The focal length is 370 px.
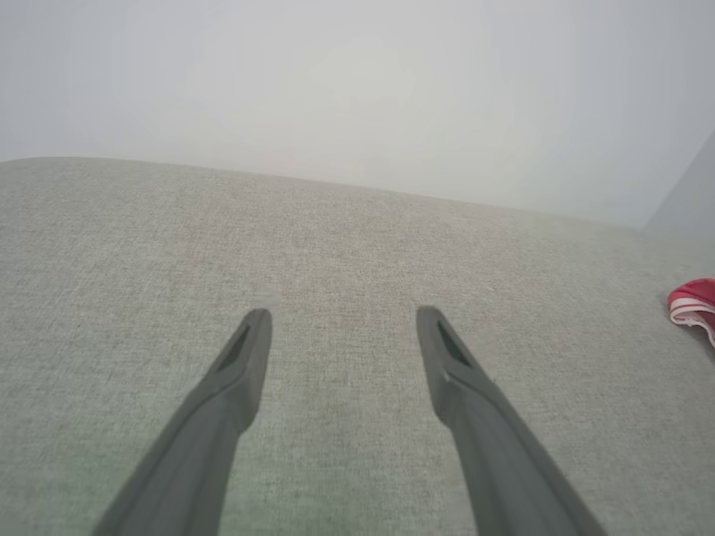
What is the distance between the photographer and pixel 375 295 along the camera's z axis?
238mm

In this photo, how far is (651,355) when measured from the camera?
0.780ft

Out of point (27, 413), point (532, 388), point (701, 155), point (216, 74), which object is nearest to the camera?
point (27, 413)

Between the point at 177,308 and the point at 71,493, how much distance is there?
0.10m

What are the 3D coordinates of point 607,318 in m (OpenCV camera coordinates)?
(0.175, 0.036, 0.259)

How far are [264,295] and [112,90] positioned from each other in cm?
45.2

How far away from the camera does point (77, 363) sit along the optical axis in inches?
6.76

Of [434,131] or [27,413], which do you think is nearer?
[27,413]

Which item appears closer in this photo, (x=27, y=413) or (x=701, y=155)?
(x=27, y=413)

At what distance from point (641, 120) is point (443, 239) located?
1.692ft

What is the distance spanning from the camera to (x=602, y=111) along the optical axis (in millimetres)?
563

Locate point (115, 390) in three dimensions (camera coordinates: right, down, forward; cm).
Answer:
(-11.2, 5.7, 16.5)

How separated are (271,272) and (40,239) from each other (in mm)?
161

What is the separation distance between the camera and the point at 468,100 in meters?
0.53

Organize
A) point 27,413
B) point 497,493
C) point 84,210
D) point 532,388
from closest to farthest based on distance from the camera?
point 497,493
point 27,413
point 532,388
point 84,210

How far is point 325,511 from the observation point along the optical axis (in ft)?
0.47

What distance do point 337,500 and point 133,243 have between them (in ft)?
0.68

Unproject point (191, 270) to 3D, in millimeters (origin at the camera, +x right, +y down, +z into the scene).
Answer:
(-107, 1, 231)

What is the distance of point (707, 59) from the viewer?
0.52 meters

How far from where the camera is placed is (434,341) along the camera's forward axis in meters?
0.09

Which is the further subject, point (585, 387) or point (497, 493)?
point (585, 387)

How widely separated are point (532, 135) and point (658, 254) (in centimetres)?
28.8

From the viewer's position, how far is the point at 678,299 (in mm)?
275
